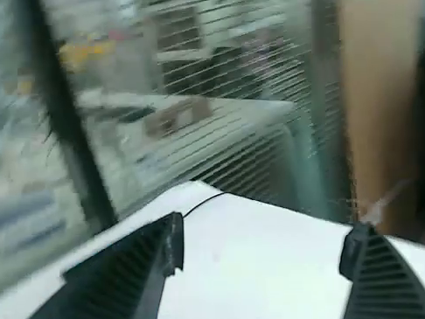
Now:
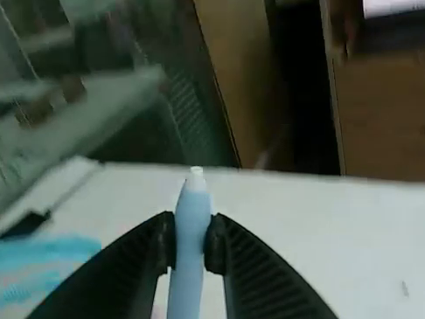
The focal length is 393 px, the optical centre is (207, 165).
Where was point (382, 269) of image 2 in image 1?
out of view
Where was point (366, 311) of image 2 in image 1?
out of view
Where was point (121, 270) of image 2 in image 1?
on the gripper
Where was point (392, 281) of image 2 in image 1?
out of view
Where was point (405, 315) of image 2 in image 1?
out of view
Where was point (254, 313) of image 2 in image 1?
on the gripper
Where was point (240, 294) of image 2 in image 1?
on the gripper
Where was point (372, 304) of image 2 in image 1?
out of view
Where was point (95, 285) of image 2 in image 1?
on the gripper
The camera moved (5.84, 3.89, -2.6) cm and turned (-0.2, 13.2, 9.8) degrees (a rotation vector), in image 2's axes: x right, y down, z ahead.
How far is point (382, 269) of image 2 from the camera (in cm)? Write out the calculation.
Match in image 1: out of view, so can't triangulate
Estimated depth ~ 40.5 cm
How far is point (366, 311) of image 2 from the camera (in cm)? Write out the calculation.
Match in image 1: out of view, so can't triangulate
Estimated depth ~ 37.0 cm
